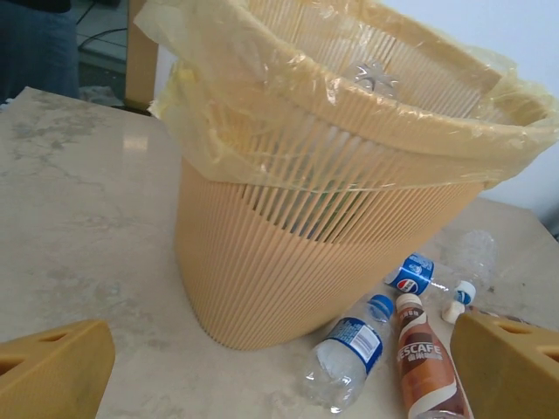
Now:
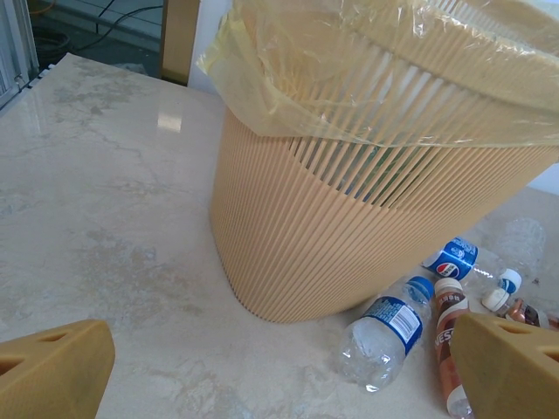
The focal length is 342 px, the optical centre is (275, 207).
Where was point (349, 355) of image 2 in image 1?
[313, 378]
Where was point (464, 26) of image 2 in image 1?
[370, 95]
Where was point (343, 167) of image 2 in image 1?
[286, 209]
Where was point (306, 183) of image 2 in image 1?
[254, 223]
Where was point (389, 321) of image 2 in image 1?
[350, 342]
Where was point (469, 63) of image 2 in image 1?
[379, 124]
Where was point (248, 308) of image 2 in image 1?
[214, 338]
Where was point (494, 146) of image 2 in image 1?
[417, 187]
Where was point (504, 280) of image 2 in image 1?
[459, 292]
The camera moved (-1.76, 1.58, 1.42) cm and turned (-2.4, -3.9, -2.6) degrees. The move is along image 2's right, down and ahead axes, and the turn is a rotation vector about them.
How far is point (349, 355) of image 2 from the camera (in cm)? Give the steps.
Same point in image 1: (313, 378)
Lens distortion: small
Without the rotation = (313, 378) rotated by (2.4, 3.9, 2.6) degrees = (328, 364)
Parallax in x = 328 - 349 = -21 px
Pixels from centre = 328 - 275 = 53 px
Depth = (focal length * move right - pixels from centre * move ahead) / parallax = (342 * (-1.76) - 53 * 1.42) / (-21) = (-601.92 - 75.26) / (-21) = -677.18 / (-21) = 32.2 cm
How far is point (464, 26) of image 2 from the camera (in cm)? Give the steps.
Same point in image 1: (370, 95)
Lens distortion: small
Without the rotation = (370, 95) rotated by (2.4, 3.9, 2.6) degrees = (403, 81)
Parallax in x = 403 - 464 = -61 px
Pixels from centre = 403 - 275 = 128 px
Depth = (focal length * move right - pixels from centre * move ahead) / parallax = (342 * (-1.76) - 128 * 1.42) / (-61) = (-601.92 - 181.76) / (-61) = -783.68 / (-61) = 12.8 cm
